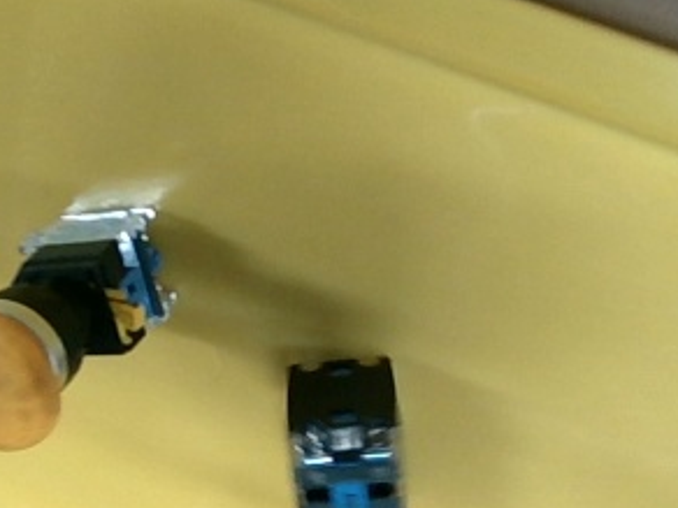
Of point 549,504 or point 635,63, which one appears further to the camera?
point 549,504

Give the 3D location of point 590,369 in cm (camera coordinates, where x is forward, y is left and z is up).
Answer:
(24.1, -6.6, -3.1)

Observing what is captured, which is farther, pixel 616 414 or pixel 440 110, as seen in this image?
pixel 616 414

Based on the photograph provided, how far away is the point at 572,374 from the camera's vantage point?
243mm

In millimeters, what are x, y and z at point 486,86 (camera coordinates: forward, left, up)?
(217, -33, 38)

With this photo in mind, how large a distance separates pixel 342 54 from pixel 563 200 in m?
0.06

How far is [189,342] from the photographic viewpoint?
27.0cm

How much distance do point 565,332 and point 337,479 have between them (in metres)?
0.07

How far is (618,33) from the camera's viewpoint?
0.19 m

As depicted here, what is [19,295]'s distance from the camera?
21.0 cm

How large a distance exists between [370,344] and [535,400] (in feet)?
0.15

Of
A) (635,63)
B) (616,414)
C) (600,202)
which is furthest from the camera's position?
(616,414)

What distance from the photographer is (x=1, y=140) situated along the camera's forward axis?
25.6 cm

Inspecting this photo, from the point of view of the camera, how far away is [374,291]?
0.810 feet

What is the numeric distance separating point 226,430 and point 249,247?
66mm

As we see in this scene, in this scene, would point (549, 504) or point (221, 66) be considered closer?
point (221, 66)

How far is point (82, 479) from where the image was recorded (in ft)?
1.00

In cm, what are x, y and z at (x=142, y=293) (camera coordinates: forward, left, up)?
(24.0, 5.3, -1.1)

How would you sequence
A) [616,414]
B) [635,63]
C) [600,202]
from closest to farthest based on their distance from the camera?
[635,63] → [600,202] → [616,414]

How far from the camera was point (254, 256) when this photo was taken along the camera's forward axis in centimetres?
25.1

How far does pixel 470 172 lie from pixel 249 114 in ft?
0.19

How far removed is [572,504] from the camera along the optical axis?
0.850ft

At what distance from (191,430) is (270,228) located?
0.08 meters
